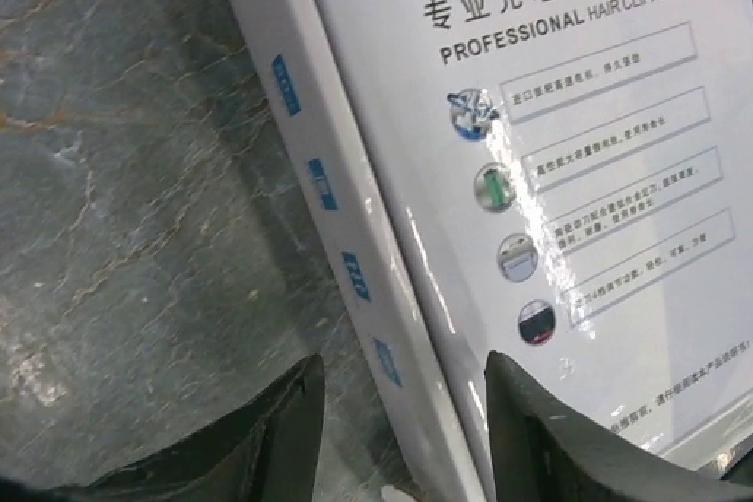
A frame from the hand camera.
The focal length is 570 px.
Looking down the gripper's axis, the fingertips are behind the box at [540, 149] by five centimetres.
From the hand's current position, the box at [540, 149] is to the right.
